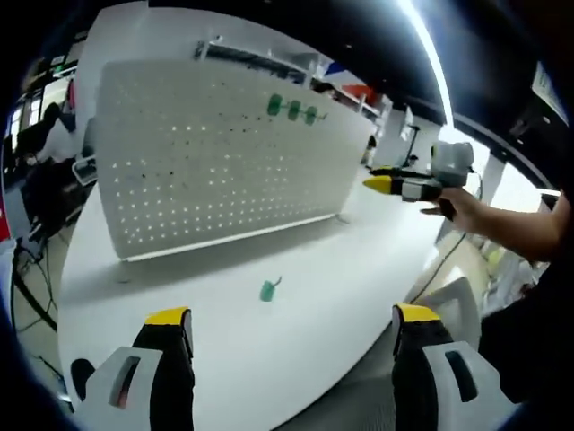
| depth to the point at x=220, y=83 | 0.235 metres |
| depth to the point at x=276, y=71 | 2.336 metres |
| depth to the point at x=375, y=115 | 3.836 metres |
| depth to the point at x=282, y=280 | 0.383 metres |
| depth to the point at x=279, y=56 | 2.243 metres |
